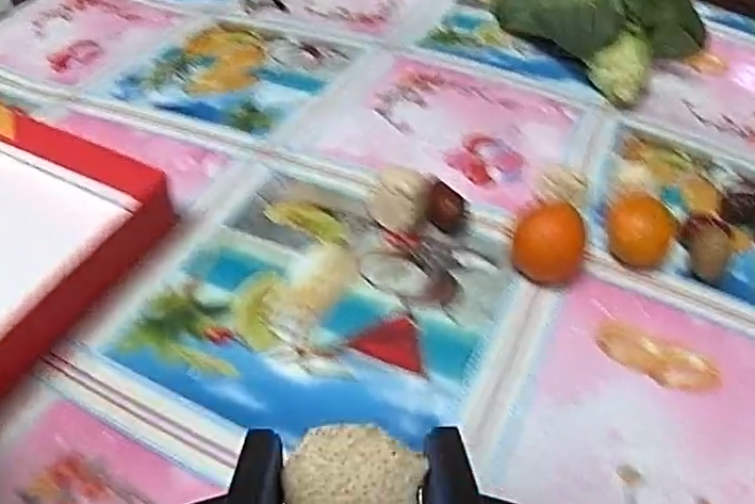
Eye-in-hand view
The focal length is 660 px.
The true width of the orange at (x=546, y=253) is 3cm.
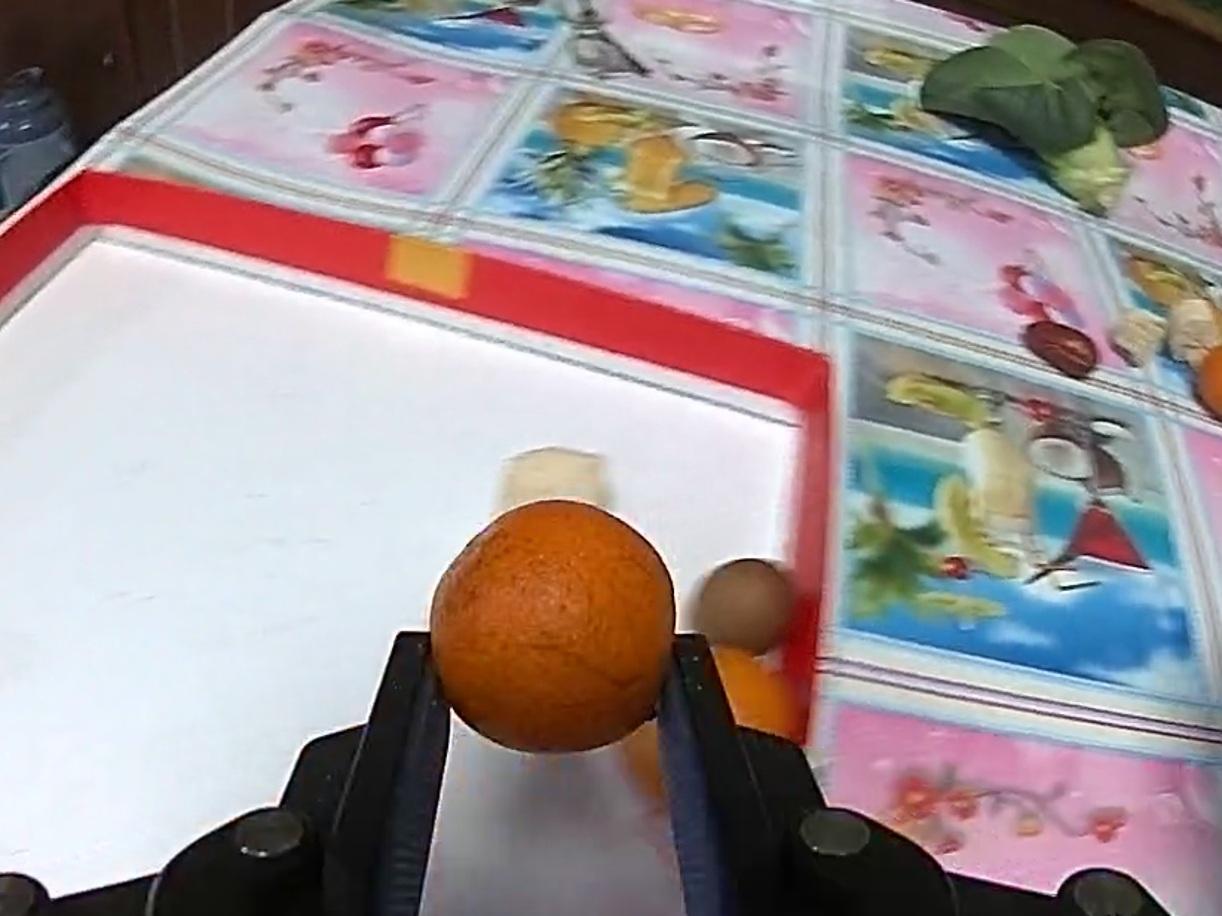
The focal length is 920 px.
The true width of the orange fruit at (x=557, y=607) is 3cm.
